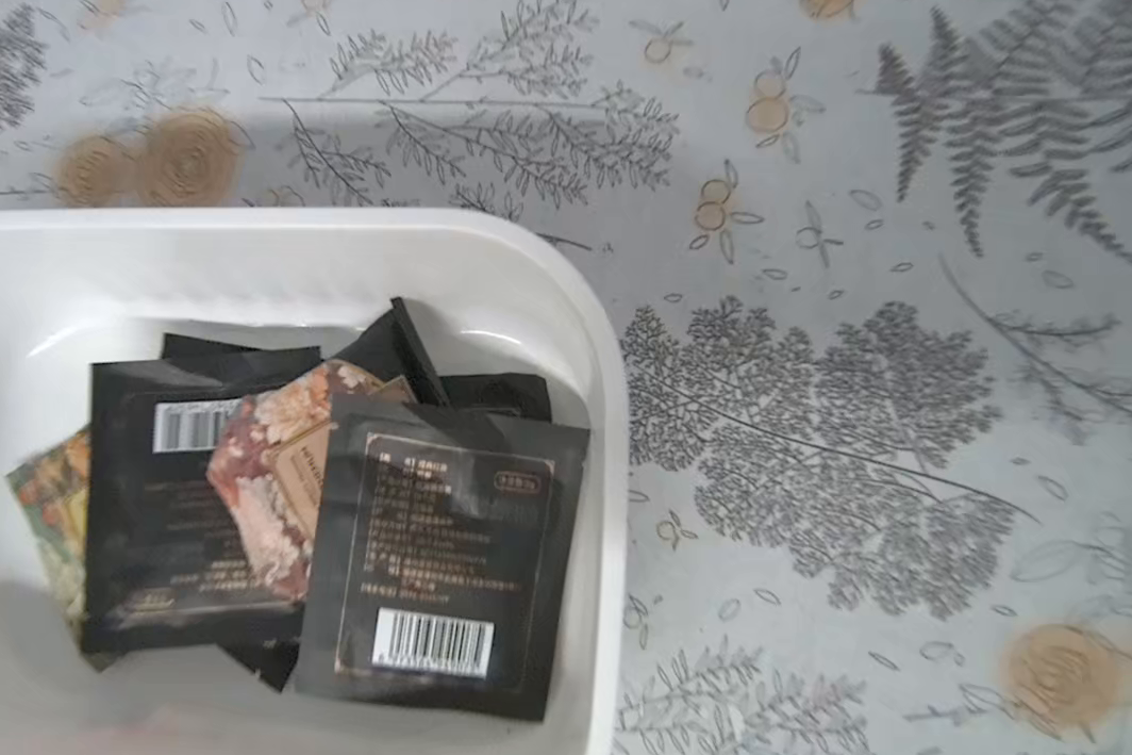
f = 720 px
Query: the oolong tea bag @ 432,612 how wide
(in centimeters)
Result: 7.7 cm
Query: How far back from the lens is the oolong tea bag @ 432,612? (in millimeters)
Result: About 217 mm from the camera.
